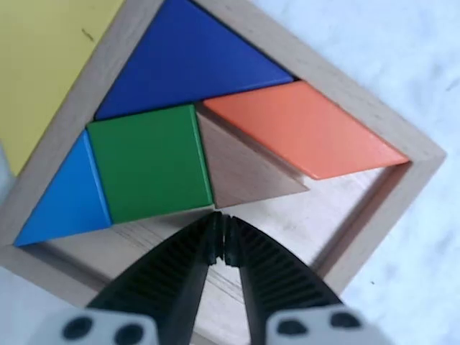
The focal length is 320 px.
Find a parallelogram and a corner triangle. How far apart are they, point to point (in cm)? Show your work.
Parallelogram: at (301, 130), depth ~ 11.3 cm
Corner triangle: at (65, 202), depth ~ 11.1 cm
Difference in the image plane ~ 8.5 cm
Depth difference = 11.3 - 11.1 = 0.2 cm
Total distance = sqrt(difference in the image plane**2 + depth difference**2) = sqrt(8.5**2 + 0.2**2) = 8.5 cm
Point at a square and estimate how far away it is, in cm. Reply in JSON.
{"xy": [146, 162], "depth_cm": 11.1}
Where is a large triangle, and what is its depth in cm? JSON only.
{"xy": [187, 65], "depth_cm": 10.7}
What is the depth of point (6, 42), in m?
0.103
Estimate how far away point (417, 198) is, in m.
0.131
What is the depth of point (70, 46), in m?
0.104
